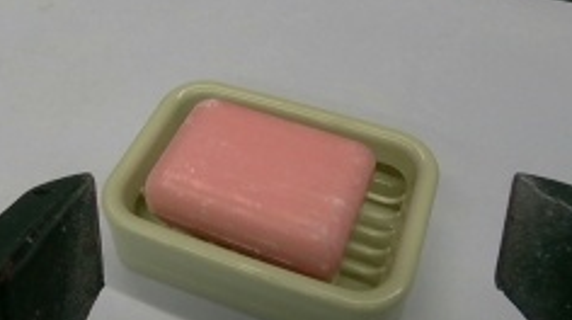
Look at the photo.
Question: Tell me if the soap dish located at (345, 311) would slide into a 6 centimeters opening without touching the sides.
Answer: no

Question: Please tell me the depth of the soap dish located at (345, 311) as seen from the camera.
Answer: about 7.1 inches

